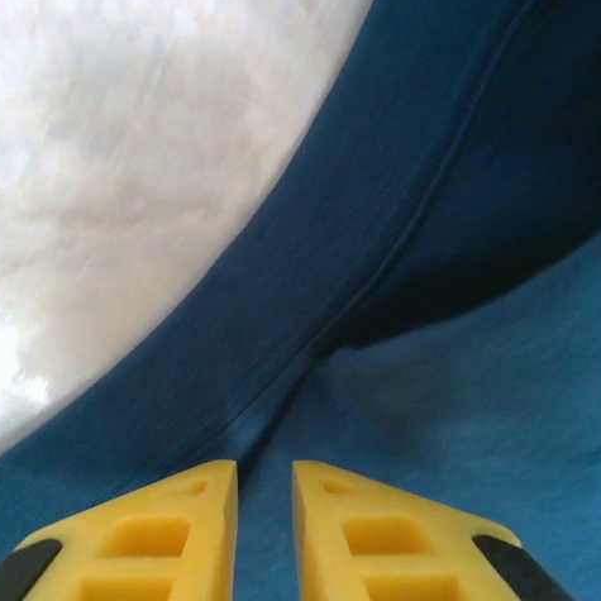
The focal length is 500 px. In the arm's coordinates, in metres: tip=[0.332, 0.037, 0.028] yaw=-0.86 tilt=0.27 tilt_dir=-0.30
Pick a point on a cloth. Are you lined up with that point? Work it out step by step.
Cloth: at (483, 146)
Where the gripper would land: (259, 472)
Error right in the picture ~ 0.039 m
Error up in the picture ~ 0.061 m
Picture right, in the arm's axes = (cos(yaw), sin(yaw)) = (cos(-0.86), sin(-0.86)) = (0.652, -0.758)
Picture up, in the arm's axes = (-sin(yaw), cos(yaw)) = (0.758, 0.652)
Move = error right * picture right + error up * picture up = 0.039 * (0.652, -0.758) + 0.061 * (0.758, 0.652) = (0.072, 0.010) m
Target = tip + move = (0.332, 0.037) + (0.072, 0.010) = (0.404, 0.047) m
Length of the move = sqrt(0.072**2 + 0.010**2) = 0.073 m
Lined up (within 0.02 m)? 0.073 >= 0.02, so no
